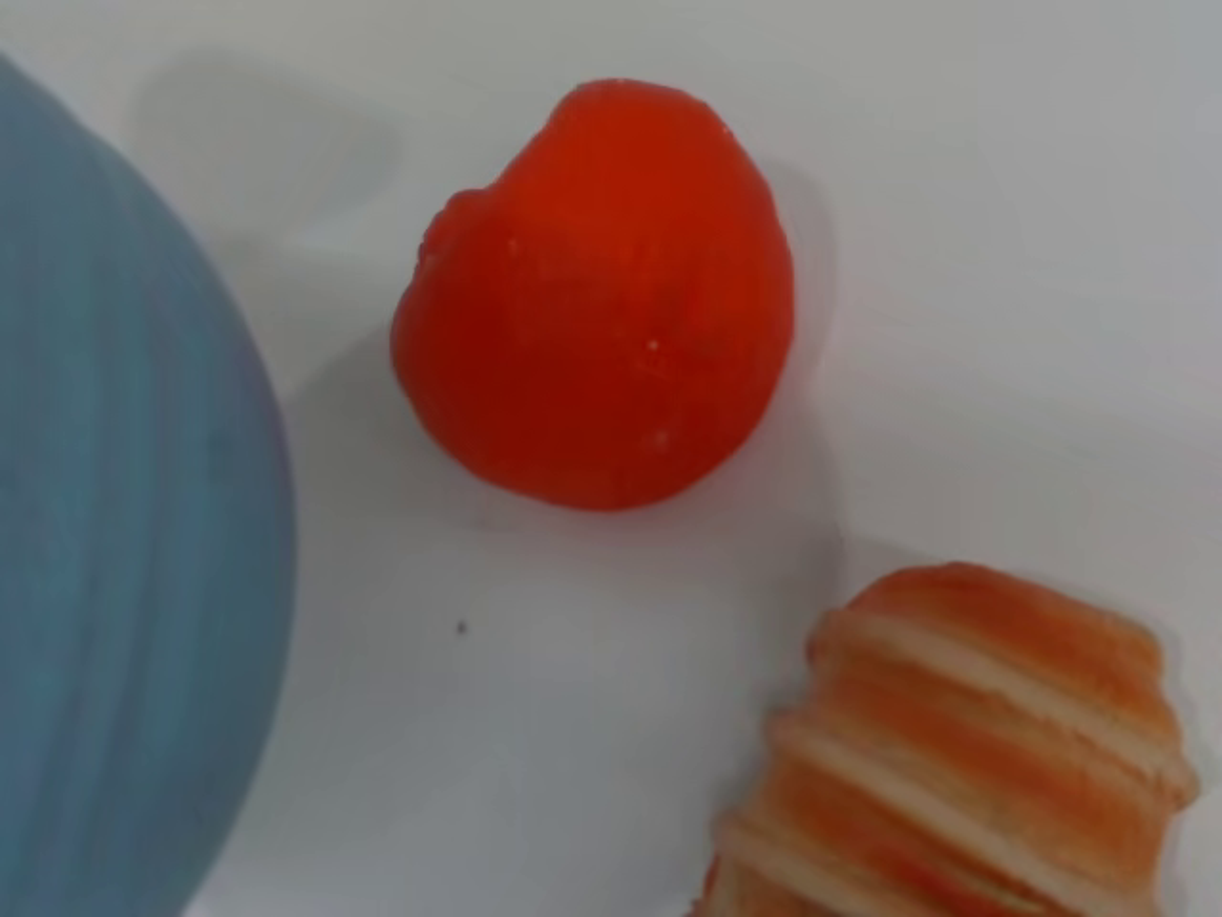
viewer distance to the red fruit: 21.2 centimeters
the red fruit physical width: 8.4 centimeters
